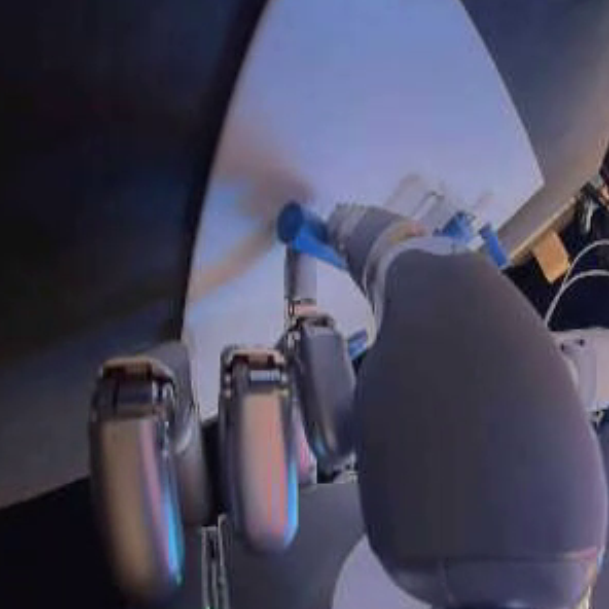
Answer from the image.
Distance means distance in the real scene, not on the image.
* **Distance (point x=457, y=221, point x=145, y=319):** 193 mm
* **Distance (point x=433, y=87, point x=165, y=180):** 109 mm
* **Distance (point x=389, y=62, point x=404, y=114):** 26 mm
* **further back: point x=145, y=319 or point x=404, y=114:** point x=145, y=319
